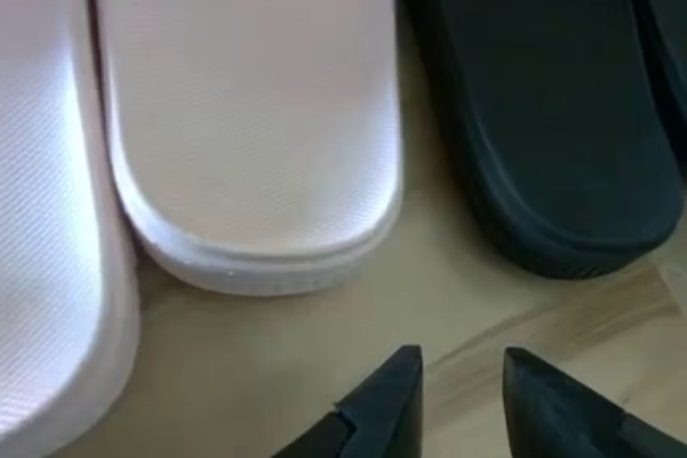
**how far is the black slide near (x=531, y=51) away from the gripper tips**
approx. 13.2 centimeters

**Point the gripper at the pale pink slide near (x=18, y=257): going by the camera picture, up or down?**
up

**What's the lateral misalignment of the pale pink slide near (x=18, y=257) relative to the jaws?**
10.2 centimeters to the left

